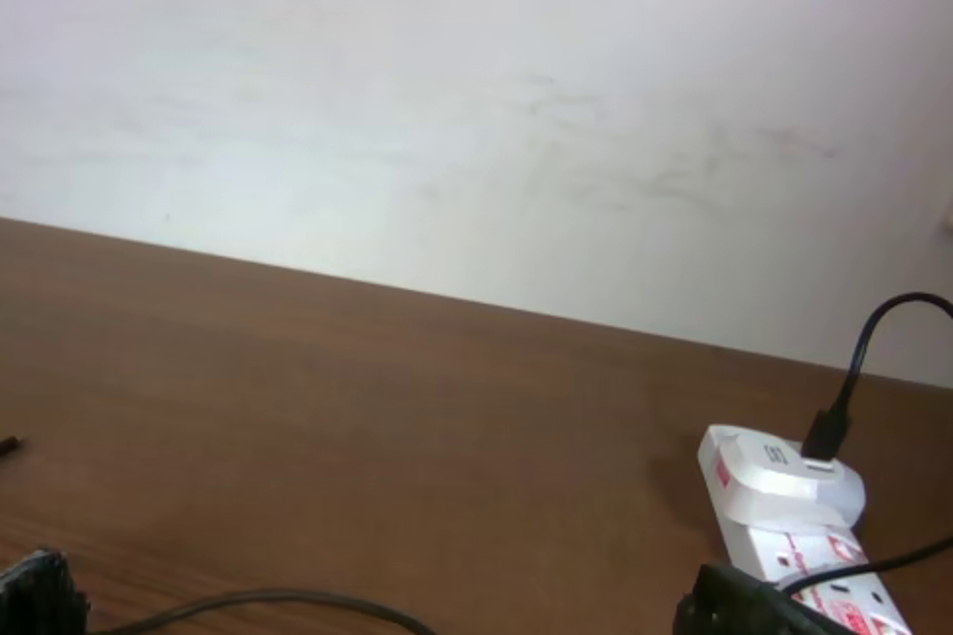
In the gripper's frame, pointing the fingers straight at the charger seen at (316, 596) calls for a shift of 3.4 cm left and 15.9 cm down.
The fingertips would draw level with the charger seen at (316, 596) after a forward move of 15.5 cm.
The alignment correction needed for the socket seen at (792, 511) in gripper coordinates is 20.9 cm right and 14.1 cm down.
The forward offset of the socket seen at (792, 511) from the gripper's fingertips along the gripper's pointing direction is 19.6 cm.
